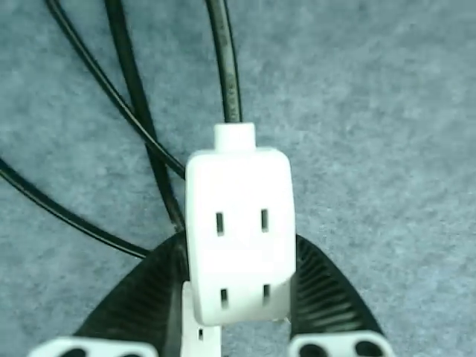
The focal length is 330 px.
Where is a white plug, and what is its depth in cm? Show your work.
Location: (240, 200)
Edge pixels: (238, 123), (243, 321)
Apparent span = sqrt((243 - 238)^2 + (321 - 123)^2) = 198 px
Real span ≈ 5.8 cm
Distance = focal length * real span / apparent span = 330 * 5.8 / 198 = 9.7 cm
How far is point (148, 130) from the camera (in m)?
0.13
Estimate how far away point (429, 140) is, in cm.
13.9
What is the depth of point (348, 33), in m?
0.12
